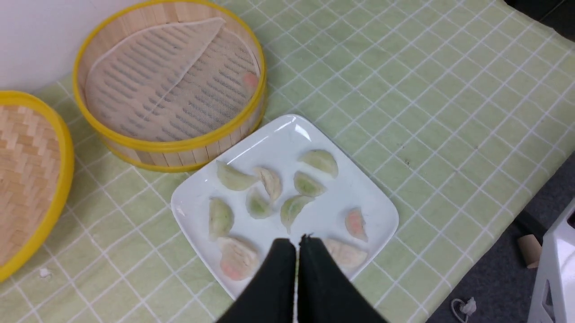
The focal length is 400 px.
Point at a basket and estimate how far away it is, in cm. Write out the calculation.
Position in the image: (170, 65)
Endpoints: (97, 131), (248, 28)
Apparent span = sqrt((248 - 97)^2 + (131 - 28)^2) = 183 px
True span ≈ 25.4 cm
Depth = focal length * true span / apparent span = 400 * 25.4 / 183 = 55.5 cm
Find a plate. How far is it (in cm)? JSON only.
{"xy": [274, 146], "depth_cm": 57.8}
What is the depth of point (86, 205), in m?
0.530
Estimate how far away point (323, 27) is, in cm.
69.7
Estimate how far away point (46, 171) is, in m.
0.488
